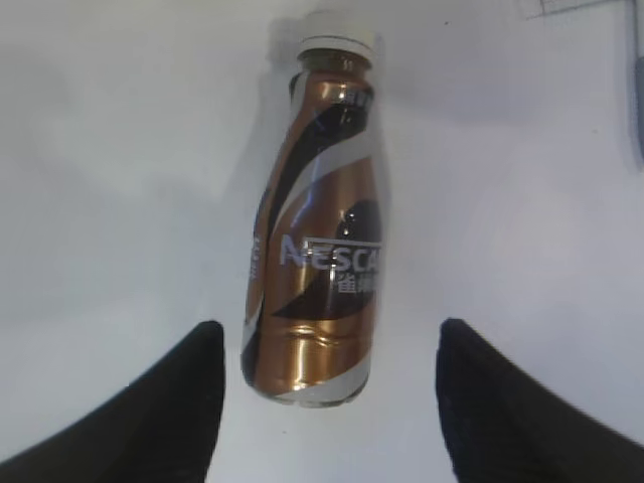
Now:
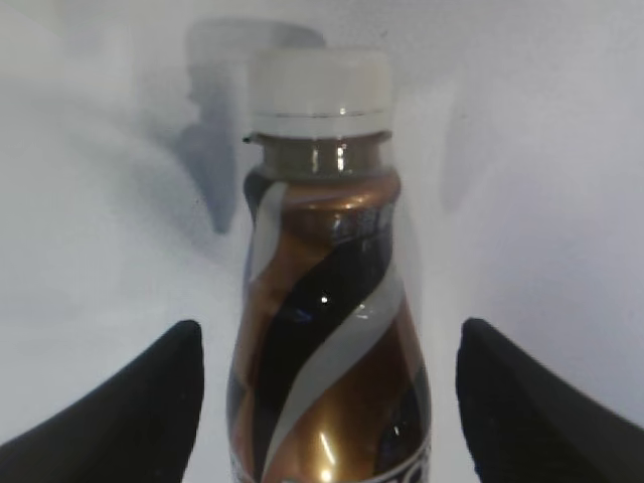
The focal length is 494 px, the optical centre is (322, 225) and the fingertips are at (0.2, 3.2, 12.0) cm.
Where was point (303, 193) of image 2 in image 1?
[319, 75]
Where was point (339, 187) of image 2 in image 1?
[339, 75]
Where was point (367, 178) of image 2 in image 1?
[354, 75]
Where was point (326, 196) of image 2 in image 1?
[331, 78]
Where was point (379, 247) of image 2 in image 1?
[356, 117]
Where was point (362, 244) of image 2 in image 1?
[345, 110]
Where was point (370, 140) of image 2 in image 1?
[360, 62]
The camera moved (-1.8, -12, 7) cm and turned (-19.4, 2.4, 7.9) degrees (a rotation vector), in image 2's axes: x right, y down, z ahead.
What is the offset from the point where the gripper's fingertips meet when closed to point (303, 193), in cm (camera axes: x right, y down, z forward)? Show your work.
Match in image 1: (319, 75)
Lens distortion: small
Without the rotation = (319, 75) rotated by (19.4, -2.4, -7.9) degrees = (258, -134)
Shift in y = -134 - 193 = -327 px
Pixels from centre = -134 - 225 = -359 px
Depth = (focal length · move down - pixels from centre · move ahead) / shift = (494 · (-12) - (-359) · 7) / (-327) = (-5928 - (-2513)) / (-327) = -3415 / (-327) = 10.4 cm
Right of the camera = (x - centre x) · depth / focal length = (303 - 322) · 10.4 / 494 = -0.4 cm
Down from the camera = (y - centre y) · depth / focal length = (193 - 225) · 10.4 / 494 = -0.7 cm
From the fingertips = (right, down, depth) - fingertips = (-0.4, -0.7, 10.4) - (0.2, 3.2, 12.0) = (-0.6, -3.9, -1.6) cm
Would closing now pinch that exact spot? no
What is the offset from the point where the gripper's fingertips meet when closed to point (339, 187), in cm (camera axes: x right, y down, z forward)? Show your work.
Match in image 1: (339, 75)
Lens distortion: small
Without the rotation = (339, 75) rotated by (19.4, -2.4, -7.9) degrees = (282, -137)
Shift in y = -137 - 187 = -324 px
Pixels from centre = -137 - 225 = -362 px
Depth = (focal length · move down - pixels from centre · move ahead) / shift = (494 · (-12) - (-362) · 7) / (-324) = (-5928 - (-2534)) / (-324) = -3394 / (-324) = 10.5 cm
Right of the camera = (x - centre x) · depth / focal length = (339 - 322) · 10.5 / 494 = 0.4 cm
Down from the camera = (y - centre y) · depth / focal length = (187 - 225) · 10.5 / 494 = -0.8 cm
From the fingertips = (right, down, depth) - fingertips = (0.4, -0.8, 10.5) - (0.2, 3.2, 12.0) = (0.2, -4.0, -1.5) cm
Would closing now pinch that exact spot? no
